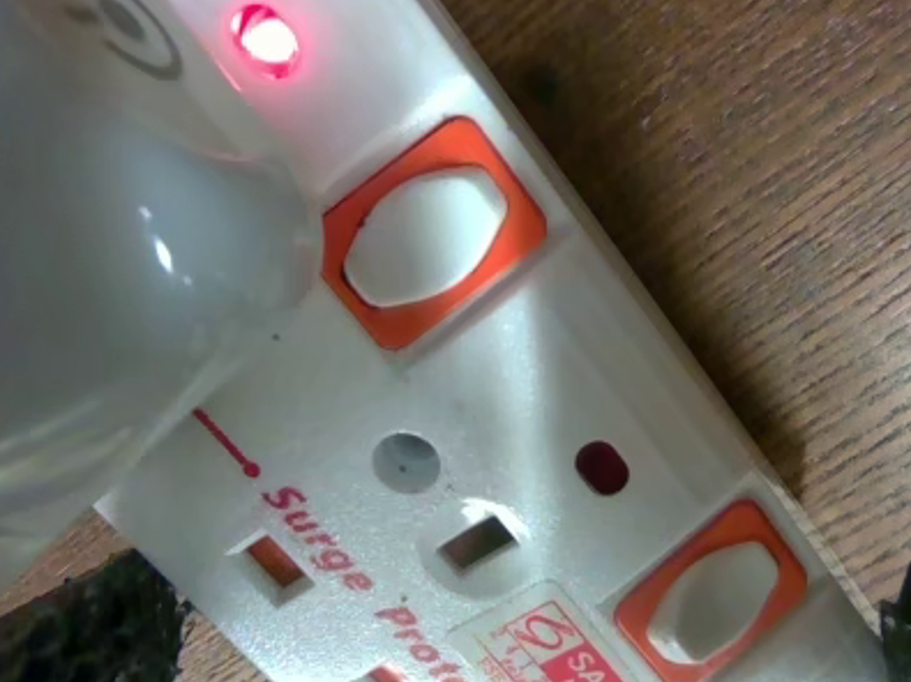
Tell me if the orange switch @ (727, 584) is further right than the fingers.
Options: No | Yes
Yes
